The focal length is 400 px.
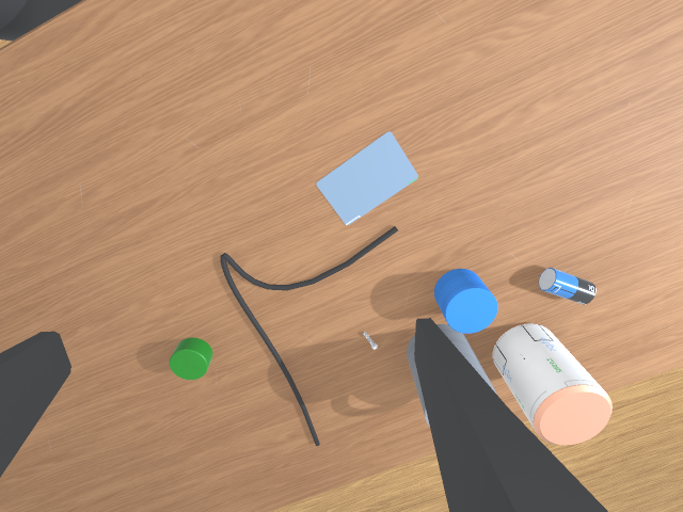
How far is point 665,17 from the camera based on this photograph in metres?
0.34

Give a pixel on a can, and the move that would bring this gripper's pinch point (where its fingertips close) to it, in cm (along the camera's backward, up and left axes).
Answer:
[551, 385], offset (-25.7, -9.5, -22.5)

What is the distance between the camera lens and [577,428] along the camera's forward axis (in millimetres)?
380

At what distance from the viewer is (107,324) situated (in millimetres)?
442

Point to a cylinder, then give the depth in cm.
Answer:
(465, 301), 39.5 cm

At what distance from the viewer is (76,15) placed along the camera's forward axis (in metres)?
0.33

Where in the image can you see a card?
[367, 178]

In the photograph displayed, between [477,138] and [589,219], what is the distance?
0.499ft

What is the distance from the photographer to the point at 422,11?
33.5cm

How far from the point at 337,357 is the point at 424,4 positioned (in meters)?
0.36

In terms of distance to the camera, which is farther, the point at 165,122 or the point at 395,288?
the point at 395,288

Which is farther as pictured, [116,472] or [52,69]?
[116,472]

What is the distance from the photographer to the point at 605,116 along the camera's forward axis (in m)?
0.38

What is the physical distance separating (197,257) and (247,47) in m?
0.20

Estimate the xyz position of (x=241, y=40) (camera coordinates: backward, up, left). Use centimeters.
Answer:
(-33.8, 18.2, 8.4)

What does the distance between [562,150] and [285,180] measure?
10.56 inches

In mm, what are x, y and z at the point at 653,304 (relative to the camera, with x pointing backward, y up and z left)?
(-460, -56, -357)

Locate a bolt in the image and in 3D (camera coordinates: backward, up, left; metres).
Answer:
(371,342), at (-0.460, -0.099, -0.035)

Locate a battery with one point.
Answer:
[567,286]

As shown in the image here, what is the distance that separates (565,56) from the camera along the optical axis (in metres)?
0.35

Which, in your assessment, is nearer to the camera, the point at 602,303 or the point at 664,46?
the point at 664,46

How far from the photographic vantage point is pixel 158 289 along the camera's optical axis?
0.43m
